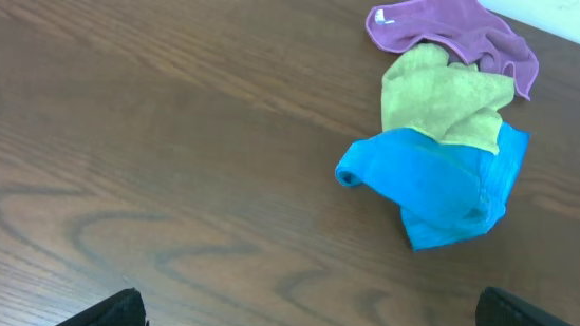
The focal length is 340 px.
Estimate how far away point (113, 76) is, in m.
0.437
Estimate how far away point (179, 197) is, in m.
0.398
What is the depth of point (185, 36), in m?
0.476
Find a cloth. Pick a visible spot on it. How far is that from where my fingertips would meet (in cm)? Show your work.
Where the fingertips would meet: at (304, 314), depth ≈ 9.5 cm
Cloth: at (448, 183), depth ≈ 41.6 cm
Forward = object depth − fingertip depth = 41.6 − 9.5 = 32.1 cm
Right of the fingertips ≈ 17.4 cm
Down from the fingertips ≈ -4.1 cm
Distance = √(forward² + right² + down²) = √(32.1² + 17.4² + (-4.1)²) = 36.7 cm
